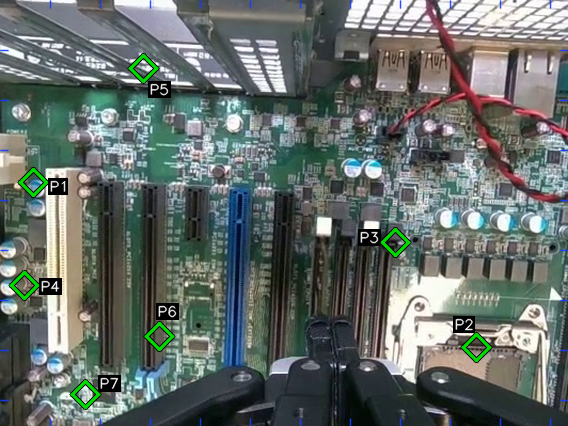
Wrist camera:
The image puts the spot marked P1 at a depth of 7.7 in.
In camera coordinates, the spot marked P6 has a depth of 8.1 in.
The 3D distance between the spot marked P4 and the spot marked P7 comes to 2.5 in.
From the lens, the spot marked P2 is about 8.0 in away.
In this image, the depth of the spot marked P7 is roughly 8.5 in.
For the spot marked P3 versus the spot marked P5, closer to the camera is the spot marked P5.
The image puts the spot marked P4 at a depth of 8.2 in.
